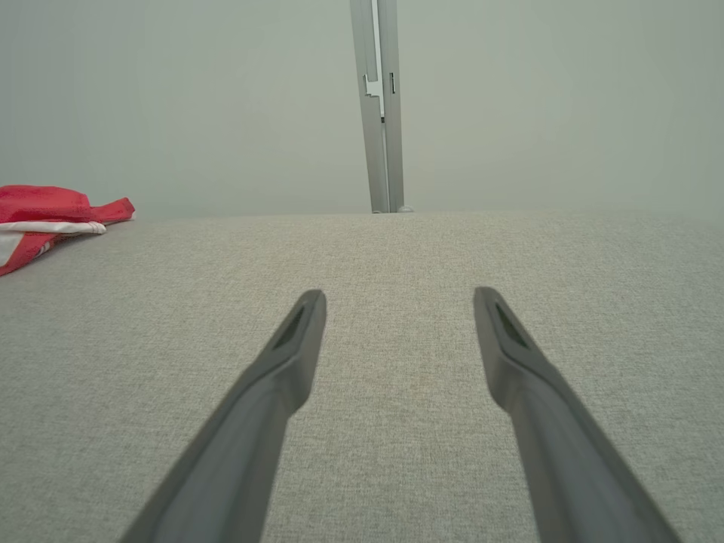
Operator: Find the depth of pixel (393, 81). Measure in meters.
Robot: 0.68
Operator: Find the distance between pixel (661, 173) and the camera. Measure in meters.
Robot: 0.68
Operator: How far is pixel (363, 234) to pixel (402, 495), in meters?
Robot: 0.28
